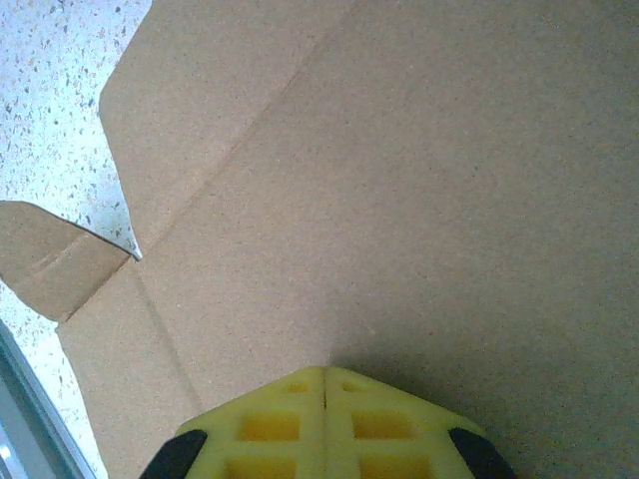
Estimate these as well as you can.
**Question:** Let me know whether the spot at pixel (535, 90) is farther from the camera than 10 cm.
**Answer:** No

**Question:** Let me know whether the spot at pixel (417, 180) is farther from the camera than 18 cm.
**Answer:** No

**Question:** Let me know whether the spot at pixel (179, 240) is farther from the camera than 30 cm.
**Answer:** No

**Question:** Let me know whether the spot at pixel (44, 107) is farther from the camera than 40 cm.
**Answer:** No

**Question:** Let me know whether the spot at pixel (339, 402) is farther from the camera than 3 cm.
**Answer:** Yes

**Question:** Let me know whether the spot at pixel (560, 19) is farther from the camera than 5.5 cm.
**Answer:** Yes

